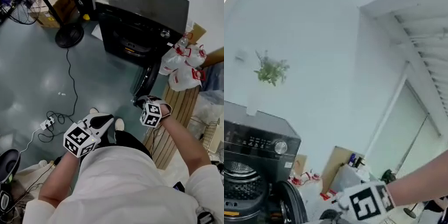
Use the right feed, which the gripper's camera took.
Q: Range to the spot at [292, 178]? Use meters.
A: about 0.853 m
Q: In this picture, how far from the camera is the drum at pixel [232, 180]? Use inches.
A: about 27.9 in
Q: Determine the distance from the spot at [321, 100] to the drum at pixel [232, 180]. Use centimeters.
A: about 109.2 cm
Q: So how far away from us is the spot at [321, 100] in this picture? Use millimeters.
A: about 1454 mm
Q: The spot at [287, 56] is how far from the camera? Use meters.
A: about 1.232 m
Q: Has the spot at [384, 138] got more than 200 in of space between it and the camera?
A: no
